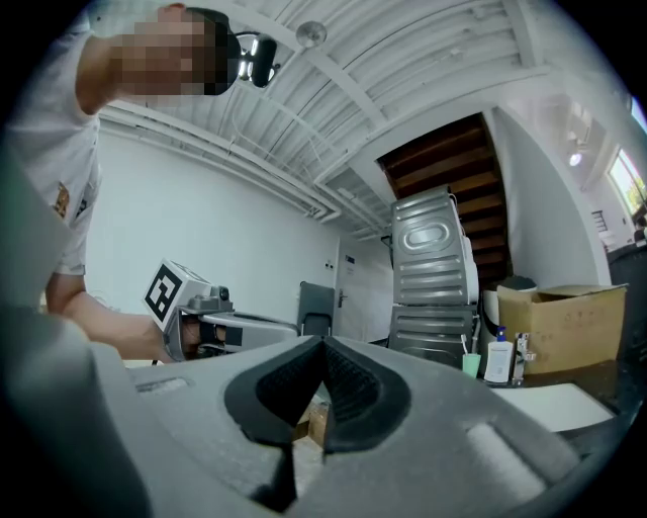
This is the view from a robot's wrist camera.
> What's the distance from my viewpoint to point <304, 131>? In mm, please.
About 1484 mm
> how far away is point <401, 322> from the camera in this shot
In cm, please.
About 91.1 cm
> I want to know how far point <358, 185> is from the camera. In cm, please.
About 224.0 cm
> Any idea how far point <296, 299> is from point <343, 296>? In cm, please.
About 103.4 cm
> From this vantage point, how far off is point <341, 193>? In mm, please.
About 2087 mm
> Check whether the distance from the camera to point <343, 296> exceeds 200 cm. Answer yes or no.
Yes
